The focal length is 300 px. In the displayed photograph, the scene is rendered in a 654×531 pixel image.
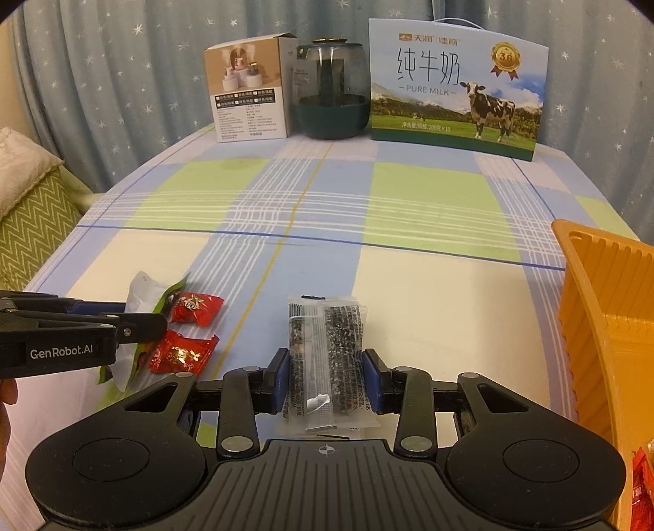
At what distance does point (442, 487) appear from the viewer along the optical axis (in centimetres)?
4.4

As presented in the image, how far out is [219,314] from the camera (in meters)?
0.219

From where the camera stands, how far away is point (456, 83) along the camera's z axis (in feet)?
1.147

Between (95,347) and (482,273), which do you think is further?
(482,273)

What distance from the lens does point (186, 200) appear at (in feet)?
1.150

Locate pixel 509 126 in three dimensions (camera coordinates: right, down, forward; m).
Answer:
(0.285, -0.242, 0.368)

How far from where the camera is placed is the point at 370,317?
0.689 feet

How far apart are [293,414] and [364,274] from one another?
5.43 inches

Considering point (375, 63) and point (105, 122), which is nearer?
point (375, 63)

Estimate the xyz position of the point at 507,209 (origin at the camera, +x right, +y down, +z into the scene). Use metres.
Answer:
(0.203, -0.082, 0.294)

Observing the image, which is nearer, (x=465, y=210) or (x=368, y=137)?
(x=465, y=210)

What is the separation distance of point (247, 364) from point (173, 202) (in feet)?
0.869

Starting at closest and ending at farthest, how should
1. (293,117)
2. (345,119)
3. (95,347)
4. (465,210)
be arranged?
(95,347)
(465,210)
(345,119)
(293,117)

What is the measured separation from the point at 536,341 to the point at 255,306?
0.210 meters

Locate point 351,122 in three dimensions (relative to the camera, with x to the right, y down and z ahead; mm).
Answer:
(39, -251, 433)

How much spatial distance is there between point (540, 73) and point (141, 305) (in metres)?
0.571

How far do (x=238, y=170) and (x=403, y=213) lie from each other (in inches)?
9.36

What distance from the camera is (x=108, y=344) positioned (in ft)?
0.396

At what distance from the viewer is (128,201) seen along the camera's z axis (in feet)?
1.220

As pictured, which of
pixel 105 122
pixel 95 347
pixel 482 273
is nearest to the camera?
pixel 95 347

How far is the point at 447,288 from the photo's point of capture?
0.731ft

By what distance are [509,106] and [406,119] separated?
0.552ft

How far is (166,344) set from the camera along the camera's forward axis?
180 millimetres
